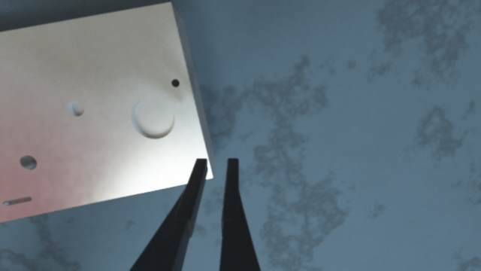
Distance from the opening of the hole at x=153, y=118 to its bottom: 0.5 cm
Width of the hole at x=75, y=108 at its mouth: 1.1 cm
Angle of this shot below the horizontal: 75 degrees
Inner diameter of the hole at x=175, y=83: 0.6 cm
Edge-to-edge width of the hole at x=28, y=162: 1.2 cm
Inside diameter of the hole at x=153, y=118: 3.3 cm
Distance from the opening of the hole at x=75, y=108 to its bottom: 0.5 cm
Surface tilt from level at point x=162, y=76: 0 degrees
